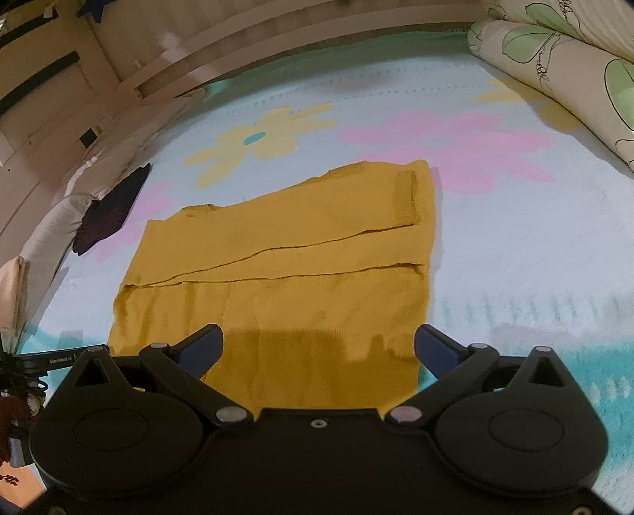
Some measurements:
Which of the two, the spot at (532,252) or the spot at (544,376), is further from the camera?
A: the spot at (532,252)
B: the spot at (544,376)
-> A
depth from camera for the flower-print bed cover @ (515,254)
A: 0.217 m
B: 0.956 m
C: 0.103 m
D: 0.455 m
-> A
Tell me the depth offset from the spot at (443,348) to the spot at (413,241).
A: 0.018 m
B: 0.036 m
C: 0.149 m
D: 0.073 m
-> C
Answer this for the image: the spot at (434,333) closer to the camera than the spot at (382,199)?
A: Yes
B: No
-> A
